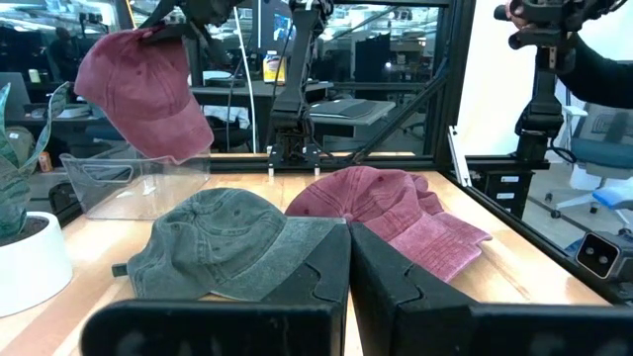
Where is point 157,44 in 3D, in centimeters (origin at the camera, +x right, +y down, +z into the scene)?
(-24.1, -20.6, 47.4)

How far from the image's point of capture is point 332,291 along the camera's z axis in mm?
61

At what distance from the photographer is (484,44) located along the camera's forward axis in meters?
0.706

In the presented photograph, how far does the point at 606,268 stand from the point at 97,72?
2.253 feet

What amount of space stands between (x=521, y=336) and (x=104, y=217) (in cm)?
61.7

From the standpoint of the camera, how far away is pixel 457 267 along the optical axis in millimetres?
352

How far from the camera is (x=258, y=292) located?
1.129ft

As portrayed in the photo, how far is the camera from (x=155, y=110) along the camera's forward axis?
0.473 meters

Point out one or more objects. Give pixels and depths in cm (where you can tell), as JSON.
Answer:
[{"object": "clear bin", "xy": [129, 178]}, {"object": "maroon cap", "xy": [143, 89], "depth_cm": 46.1}]

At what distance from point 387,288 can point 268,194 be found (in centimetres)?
58.3

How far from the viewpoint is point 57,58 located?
2977mm

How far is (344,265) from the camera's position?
73 mm

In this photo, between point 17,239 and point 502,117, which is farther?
point 502,117

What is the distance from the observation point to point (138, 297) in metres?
0.348

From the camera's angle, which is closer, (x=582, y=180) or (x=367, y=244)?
(x=367, y=244)

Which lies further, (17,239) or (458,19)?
(458,19)

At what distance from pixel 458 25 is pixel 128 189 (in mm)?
709

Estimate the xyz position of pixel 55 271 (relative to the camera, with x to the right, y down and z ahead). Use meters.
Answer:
(-0.295, 0.101, 0.355)
